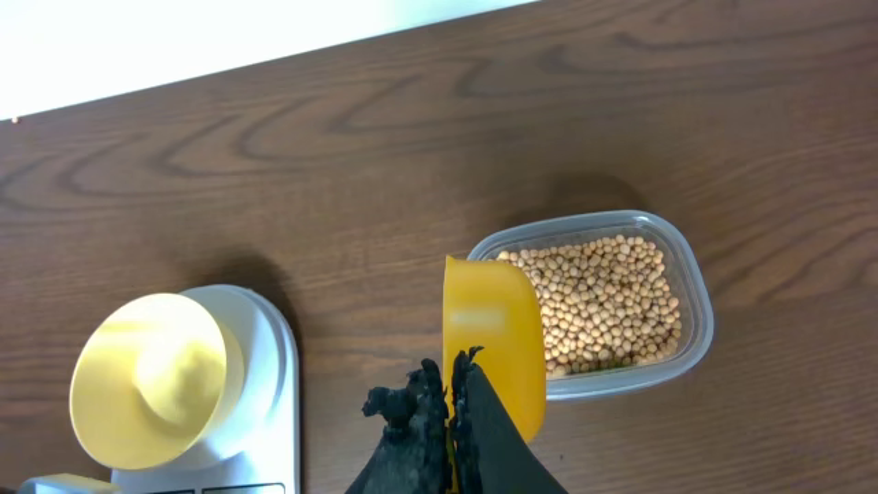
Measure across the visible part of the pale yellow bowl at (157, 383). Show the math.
Physical size ≈ 12.1 cm
Opposite edges: (85, 450), (215, 320)
Size in the image = √((215 - 85)² + (450 - 320)²) = 184 px
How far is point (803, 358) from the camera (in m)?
0.333
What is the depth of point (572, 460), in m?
0.331
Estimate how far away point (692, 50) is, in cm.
43.5
